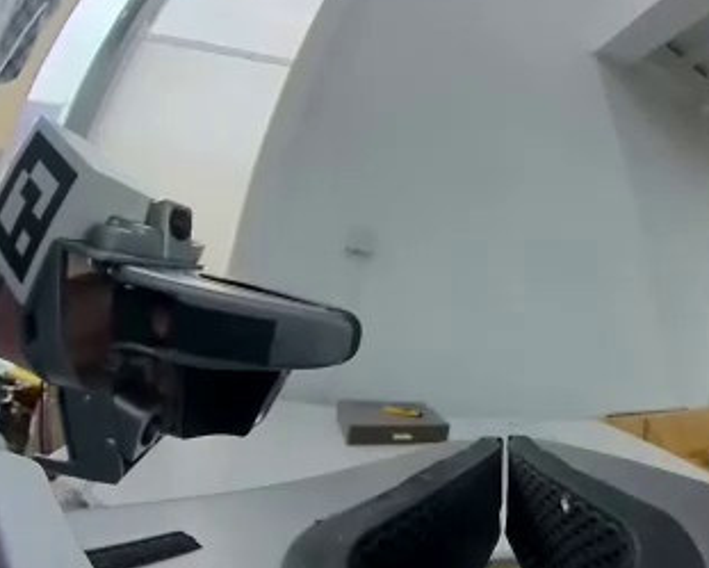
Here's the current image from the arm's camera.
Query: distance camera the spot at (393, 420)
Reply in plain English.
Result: I'd say 29.9 inches.
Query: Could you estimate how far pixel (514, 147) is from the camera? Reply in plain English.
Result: Maybe 43.9 inches.
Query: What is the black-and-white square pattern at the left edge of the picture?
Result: It looks like a printed fiducial marker, the kind used for tracking.
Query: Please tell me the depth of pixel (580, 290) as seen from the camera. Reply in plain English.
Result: About 43.9 inches.
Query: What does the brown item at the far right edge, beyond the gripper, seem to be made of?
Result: Cardboard or wood
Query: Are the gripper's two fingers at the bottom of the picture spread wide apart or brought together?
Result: The two fingers are brought together, with their tips almost touching.
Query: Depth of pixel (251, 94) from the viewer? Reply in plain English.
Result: 55.8 inches.
